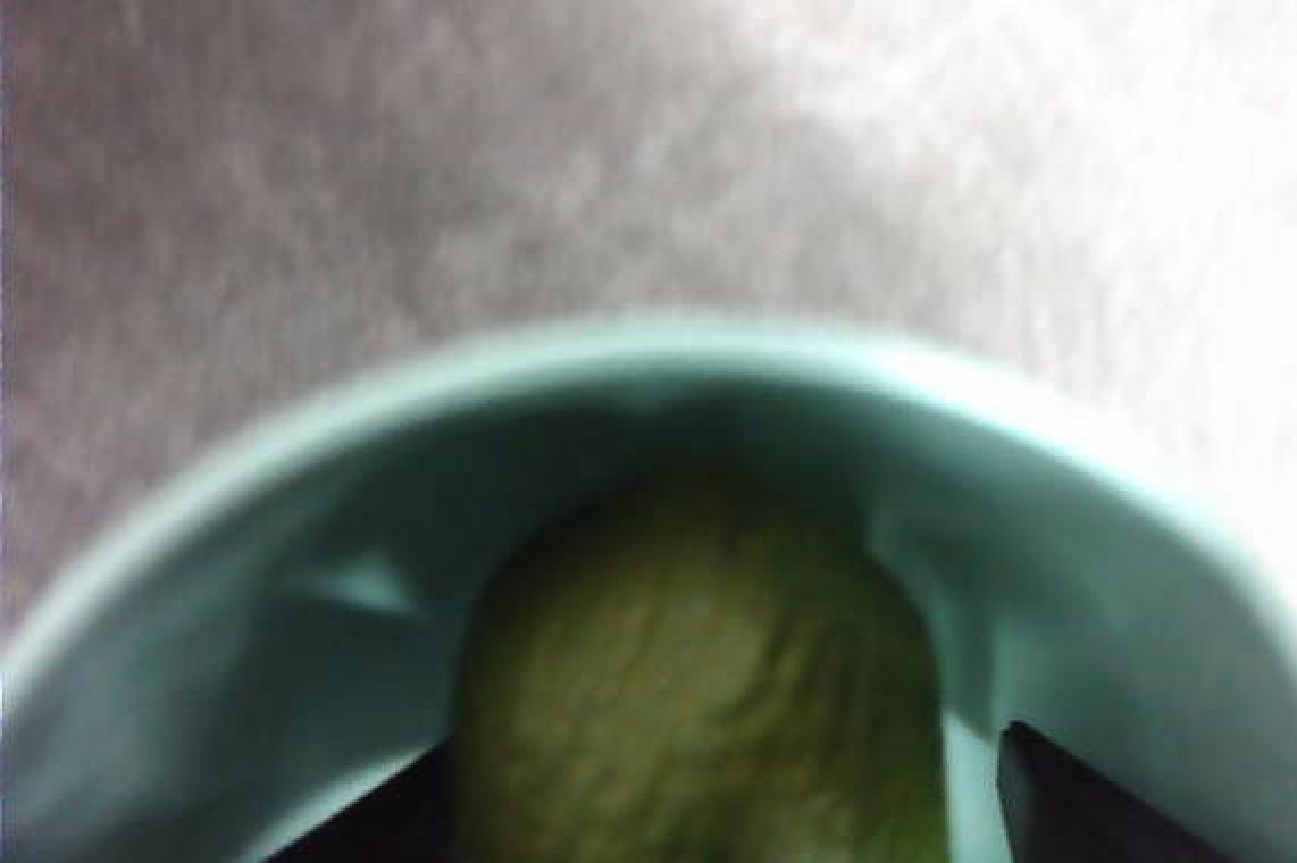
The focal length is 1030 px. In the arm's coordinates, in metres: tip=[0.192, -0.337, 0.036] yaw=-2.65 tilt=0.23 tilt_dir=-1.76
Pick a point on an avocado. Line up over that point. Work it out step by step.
Avocado: pixel (705, 759)
Spot straight below the gripper: (752, 757)
Gap right in the picture ≈ -0.009 m
Gap up in the picture ≈ 0.015 m
Picture right, in the arm's axes = (cos(yaw), sin(yaw)) = (cos(-2.65), sin(-2.65)) = (-0.882, -0.472)
Picture up, in the arm's axes = (-sin(yaw), cos(yaw)) = (0.472, -0.882)
Move = gap right × picture right + gap up × picture up = -0.009 × (-0.882, -0.472) + 0.015 × (0.472, -0.882) = (0.015, -0.009) m
Target = tip + move = (0.192, -0.337) + (0.015, -0.009) = (0.207, -0.346) m
Distance to move = √(0.015² + (-0.009)²) = 0.017 m
Already lined up (within 0.02 m)? 0.017 < 0.02, so yes
